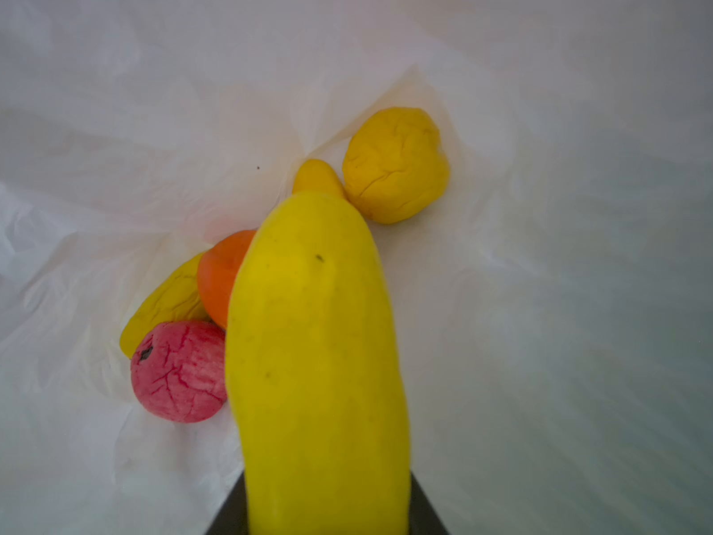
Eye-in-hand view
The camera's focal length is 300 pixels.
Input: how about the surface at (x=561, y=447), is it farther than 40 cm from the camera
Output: no
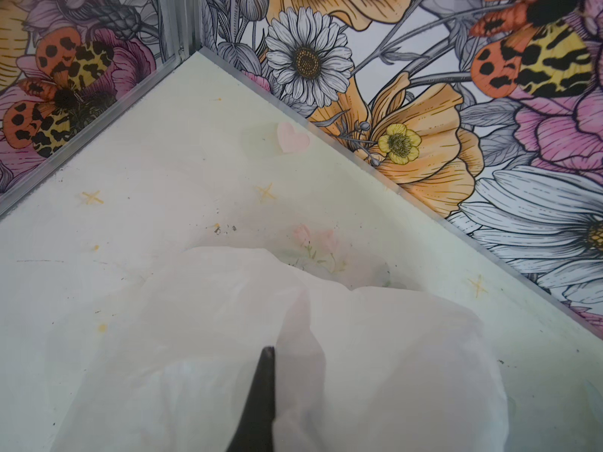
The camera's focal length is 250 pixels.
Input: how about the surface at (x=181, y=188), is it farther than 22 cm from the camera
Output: yes
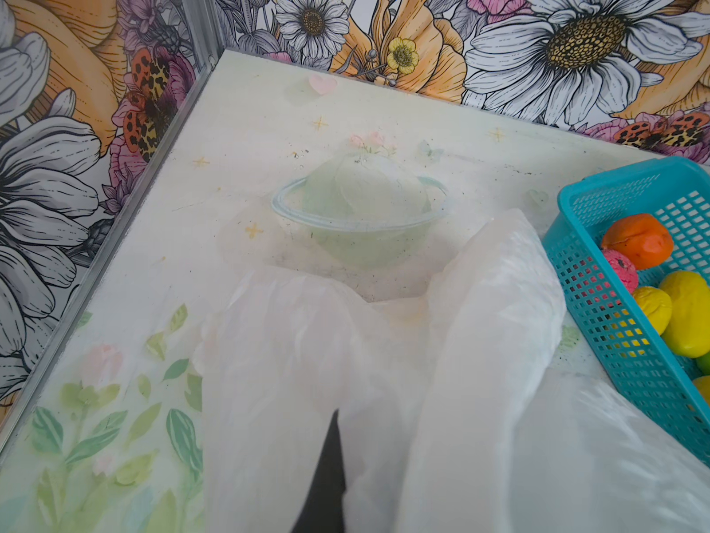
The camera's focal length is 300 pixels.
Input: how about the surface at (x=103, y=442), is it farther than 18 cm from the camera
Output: yes
